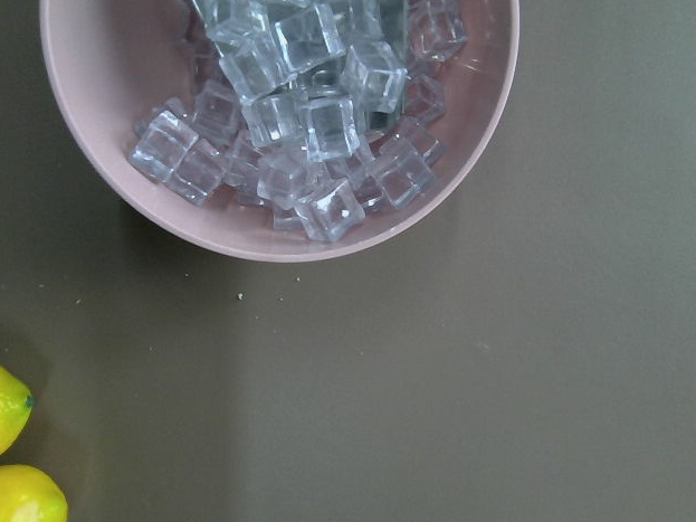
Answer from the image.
**How far back from the lens is the spot at (259, 282)?
(1) 32.5 cm
(2) 59.7 cm**
(1) 32.5 cm

**Depth to the spot at (316, 253), please.
(1) 23.1 cm
(2) 42.1 cm
(3) 76.5 cm**
(1) 23.1 cm

**Quick one: depth of the spot at (608, 79)?
(1) 50.7 cm
(2) 79.3 cm
(3) 32.4 cm**
(3) 32.4 cm

**distance from camera to the spot at (579, 54)?
(1) 32.2 cm
(2) 14.7 cm**
(1) 32.2 cm

**Estimate the camera's range to the spot at (78, 366).
(1) 148.2 cm
(2) 317.3 cm
(3) 69.2 cm
(4) 32.3 cm**
(4) 32.3 cm

**Need depth of the spot at (550, 323) from the camera.
(1) 33.7 cm
(2) 69.2 cm**
(1) 33.7 cm

**Determine whether the spot at (344, 285) is positioned at a distance of less than 60 cm from the camera.
(1) Yes
(2) No**
(1) Yes

